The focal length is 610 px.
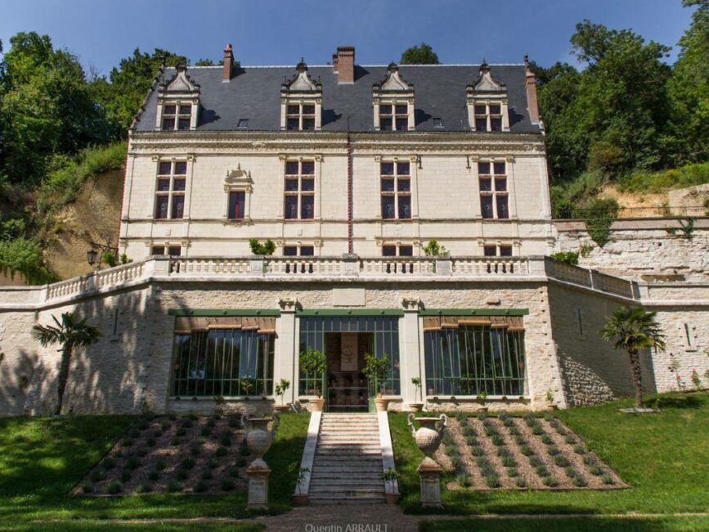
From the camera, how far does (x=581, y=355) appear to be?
1753cm

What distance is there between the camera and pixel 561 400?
1633 cm

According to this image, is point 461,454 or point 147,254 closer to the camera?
point 461,454

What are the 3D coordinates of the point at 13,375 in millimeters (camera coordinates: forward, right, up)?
(18375, -10266, -3284)

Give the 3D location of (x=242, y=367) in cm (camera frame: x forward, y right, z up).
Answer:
(1662, -304, -276)

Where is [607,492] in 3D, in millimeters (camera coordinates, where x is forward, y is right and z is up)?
(11348, 4627, -4141)

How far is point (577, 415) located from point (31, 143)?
30250mm

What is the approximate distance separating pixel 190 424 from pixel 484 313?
831 cm

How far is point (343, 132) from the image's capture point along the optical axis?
2516 cm

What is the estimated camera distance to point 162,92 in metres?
25.8

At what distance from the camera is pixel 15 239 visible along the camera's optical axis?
26257mm

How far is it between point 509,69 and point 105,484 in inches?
983

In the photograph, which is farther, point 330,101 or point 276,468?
point 330,101

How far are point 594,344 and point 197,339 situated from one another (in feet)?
37.5

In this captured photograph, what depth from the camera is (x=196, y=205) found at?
79.4ft

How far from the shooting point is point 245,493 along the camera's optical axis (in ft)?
36.8

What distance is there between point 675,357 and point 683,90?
26.3m

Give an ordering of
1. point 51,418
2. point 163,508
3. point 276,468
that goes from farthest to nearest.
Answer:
point 51,418 → point 276,468 → point 163,508

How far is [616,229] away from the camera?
2668cm

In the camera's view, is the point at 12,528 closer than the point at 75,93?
Yes

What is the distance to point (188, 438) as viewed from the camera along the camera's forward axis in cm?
1392

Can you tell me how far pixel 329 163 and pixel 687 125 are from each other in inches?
974

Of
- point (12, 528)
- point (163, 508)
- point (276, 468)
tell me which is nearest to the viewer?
point (12, 528)
